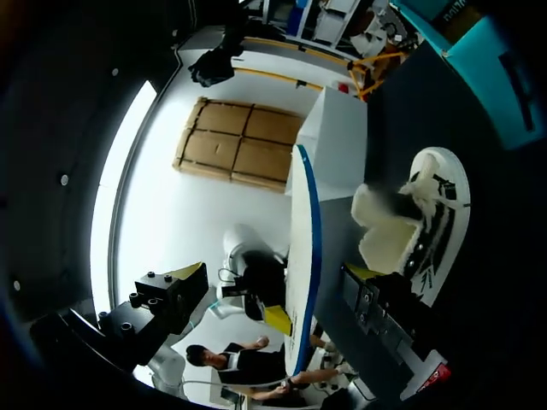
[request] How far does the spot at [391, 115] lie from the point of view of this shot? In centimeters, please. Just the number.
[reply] 31.5
